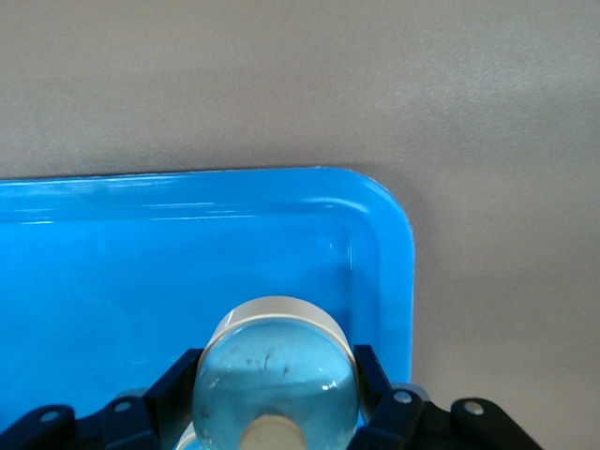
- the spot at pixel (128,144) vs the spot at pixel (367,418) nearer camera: the spot at pixel (367,418)
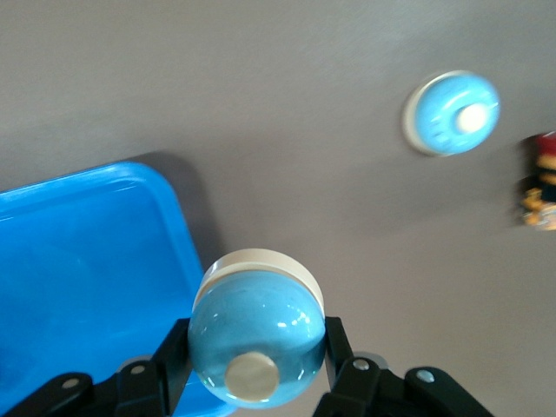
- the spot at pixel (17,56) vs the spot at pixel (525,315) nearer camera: the spot at pixel (17,56)
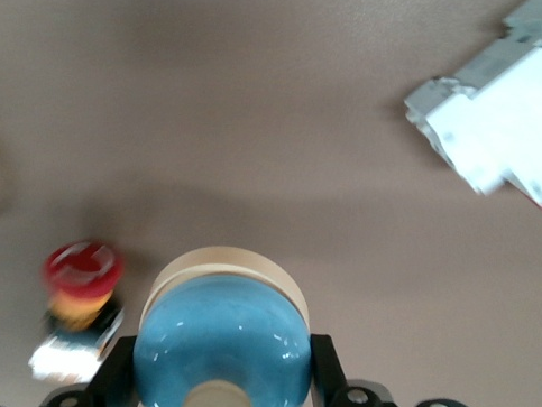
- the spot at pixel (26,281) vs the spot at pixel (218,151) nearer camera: the spot at pixel (218,151)
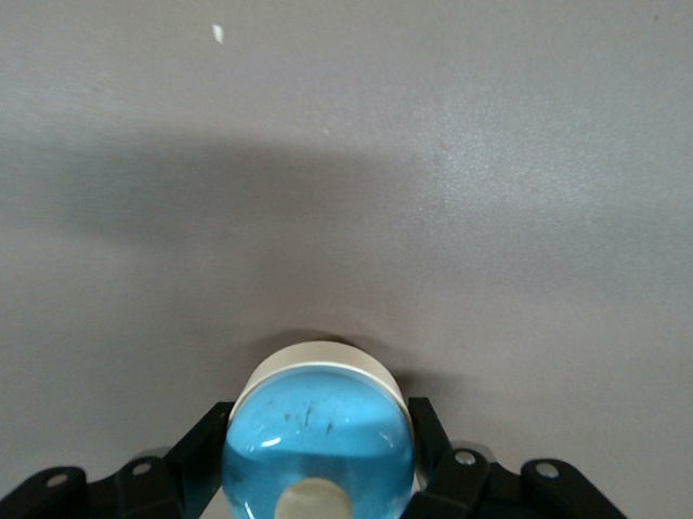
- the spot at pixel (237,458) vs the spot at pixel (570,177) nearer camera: the spot at pixel (237,458)
